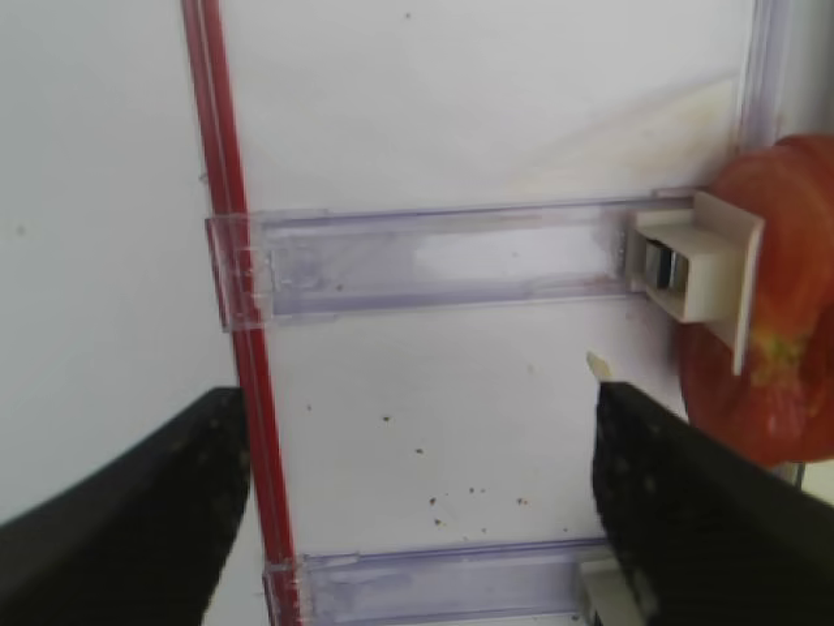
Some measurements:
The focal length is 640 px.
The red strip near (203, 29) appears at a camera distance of 7 inches.
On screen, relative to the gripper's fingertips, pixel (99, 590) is lower.
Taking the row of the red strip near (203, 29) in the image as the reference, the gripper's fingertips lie below it.
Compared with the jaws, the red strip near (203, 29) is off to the left.
